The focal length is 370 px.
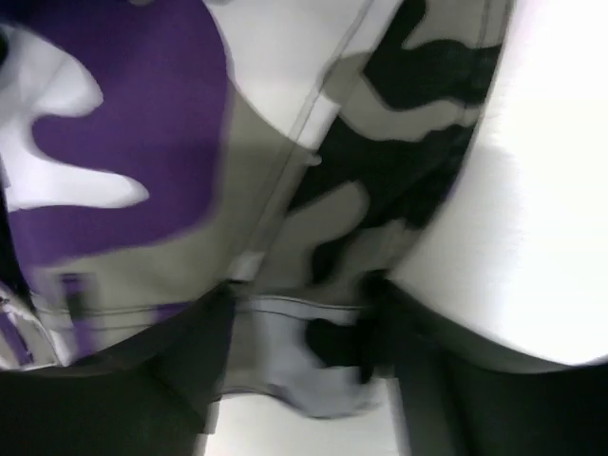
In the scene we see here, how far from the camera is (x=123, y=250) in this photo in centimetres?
11.6

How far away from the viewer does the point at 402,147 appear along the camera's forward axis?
10.6cm

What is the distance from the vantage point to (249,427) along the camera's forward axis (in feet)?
0.664

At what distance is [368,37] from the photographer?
0.317 ft

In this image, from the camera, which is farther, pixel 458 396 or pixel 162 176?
pixel 162 176

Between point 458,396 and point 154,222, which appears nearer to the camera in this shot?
point 458,396

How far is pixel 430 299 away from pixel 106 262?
0.113m

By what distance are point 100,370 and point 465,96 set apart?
111mm

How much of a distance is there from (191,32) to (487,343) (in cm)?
11.1

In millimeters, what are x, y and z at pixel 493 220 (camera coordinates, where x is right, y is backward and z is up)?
(62, -120, 4)

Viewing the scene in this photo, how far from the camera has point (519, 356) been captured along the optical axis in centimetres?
7.2

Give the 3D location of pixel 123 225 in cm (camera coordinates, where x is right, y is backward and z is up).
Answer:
(-5.9, -11.4, 0.3)

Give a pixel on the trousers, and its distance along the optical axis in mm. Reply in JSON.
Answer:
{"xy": [191, 142], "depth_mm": 108}

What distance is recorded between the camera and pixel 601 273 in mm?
114

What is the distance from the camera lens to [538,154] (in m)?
0.110

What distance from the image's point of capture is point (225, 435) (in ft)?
0.697

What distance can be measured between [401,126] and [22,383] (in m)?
0.100
